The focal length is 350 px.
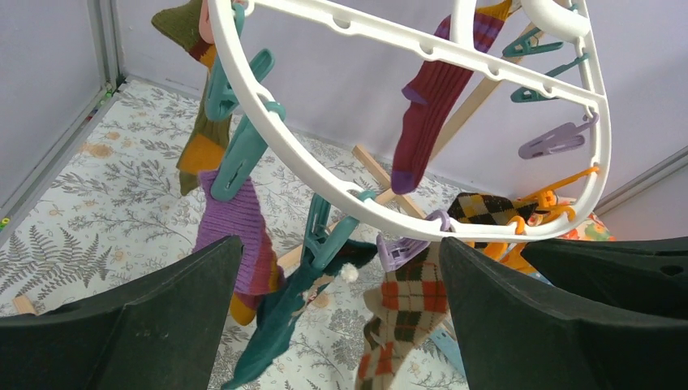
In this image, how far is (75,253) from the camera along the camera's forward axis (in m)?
0.453

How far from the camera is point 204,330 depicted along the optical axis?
11.1 cm

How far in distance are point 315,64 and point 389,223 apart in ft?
1.791

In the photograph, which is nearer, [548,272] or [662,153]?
[548,272]

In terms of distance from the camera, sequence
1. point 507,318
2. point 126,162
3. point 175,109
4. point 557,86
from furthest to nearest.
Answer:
point 175,109, point 126,162, point 557,86, point 507,318

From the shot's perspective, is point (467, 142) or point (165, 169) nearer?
point (165, 169)

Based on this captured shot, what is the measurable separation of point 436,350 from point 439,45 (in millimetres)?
499

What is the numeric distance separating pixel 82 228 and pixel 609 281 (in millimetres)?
586

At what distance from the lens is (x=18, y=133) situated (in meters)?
0.484

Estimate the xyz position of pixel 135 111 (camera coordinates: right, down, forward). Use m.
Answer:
(-0.378, -0.156, 0.620)

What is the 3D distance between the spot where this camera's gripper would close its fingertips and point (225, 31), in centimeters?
10.4

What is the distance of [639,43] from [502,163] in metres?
0.325

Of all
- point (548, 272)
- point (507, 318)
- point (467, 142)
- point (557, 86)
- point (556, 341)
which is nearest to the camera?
point (556, 341)

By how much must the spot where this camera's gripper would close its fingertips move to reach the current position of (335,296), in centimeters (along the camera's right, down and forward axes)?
(-1.4, 13.8, 40.9)

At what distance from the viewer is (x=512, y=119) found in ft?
2.399

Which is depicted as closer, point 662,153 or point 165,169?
point 165,169

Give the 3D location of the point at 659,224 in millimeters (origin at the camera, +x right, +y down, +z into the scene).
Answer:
(730, 60, 803)

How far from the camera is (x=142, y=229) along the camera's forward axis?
0.504m

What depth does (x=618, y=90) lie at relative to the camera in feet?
2.192

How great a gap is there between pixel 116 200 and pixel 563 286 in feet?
1.858

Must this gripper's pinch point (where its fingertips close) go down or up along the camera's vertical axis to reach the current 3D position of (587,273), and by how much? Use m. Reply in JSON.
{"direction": "down", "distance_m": 0.029}

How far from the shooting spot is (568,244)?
23.2cm

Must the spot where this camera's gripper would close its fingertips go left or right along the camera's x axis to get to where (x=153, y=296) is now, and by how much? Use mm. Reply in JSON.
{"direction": "left", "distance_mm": 43}

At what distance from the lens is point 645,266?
19.7 cm

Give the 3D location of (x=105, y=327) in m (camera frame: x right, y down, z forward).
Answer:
(-0.046, 0.025, 0.066)

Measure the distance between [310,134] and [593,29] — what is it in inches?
21.54

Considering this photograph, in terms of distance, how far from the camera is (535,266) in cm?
24.5
